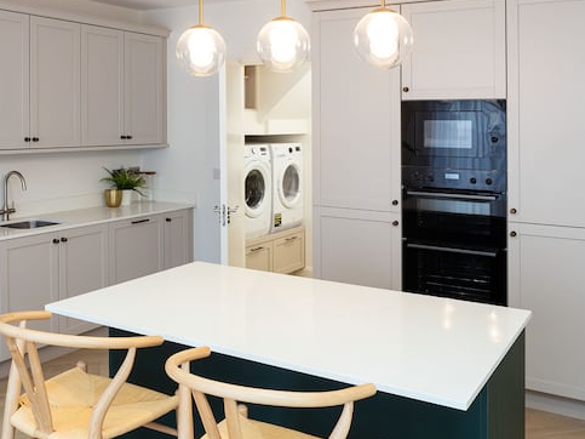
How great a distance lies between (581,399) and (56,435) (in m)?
2.81

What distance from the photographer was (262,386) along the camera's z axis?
224 cm

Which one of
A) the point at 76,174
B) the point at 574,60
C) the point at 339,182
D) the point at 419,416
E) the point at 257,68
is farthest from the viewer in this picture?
the point at 257,68

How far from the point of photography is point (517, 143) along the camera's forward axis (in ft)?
12.4

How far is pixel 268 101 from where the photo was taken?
6.35m

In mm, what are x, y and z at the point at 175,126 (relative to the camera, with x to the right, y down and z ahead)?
(-941, -740, 5568)

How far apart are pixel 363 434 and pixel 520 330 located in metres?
0.58

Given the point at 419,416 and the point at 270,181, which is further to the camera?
the point at 270,181

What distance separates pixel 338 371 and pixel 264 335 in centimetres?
36

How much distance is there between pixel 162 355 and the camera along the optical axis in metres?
2.48

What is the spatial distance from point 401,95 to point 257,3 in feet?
5.12

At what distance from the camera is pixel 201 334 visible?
6.91 ft

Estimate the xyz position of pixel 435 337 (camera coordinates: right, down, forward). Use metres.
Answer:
(0.43, 0.35, 2.10)

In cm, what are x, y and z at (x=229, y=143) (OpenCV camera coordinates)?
(-43, -52, 478)

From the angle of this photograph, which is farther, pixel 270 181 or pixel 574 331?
pixel 270 181

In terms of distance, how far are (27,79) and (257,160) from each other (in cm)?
232

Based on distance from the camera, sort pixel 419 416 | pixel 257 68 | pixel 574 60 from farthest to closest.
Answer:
1. pixel 257 68
2. pixel 574 60
3. pixel 419 416

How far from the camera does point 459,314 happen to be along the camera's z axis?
235cm

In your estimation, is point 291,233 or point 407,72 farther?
point 291,233

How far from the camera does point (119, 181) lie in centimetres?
542

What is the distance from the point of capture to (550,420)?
3.72m

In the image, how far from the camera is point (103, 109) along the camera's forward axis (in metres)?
4.98

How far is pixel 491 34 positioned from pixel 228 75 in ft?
6.22
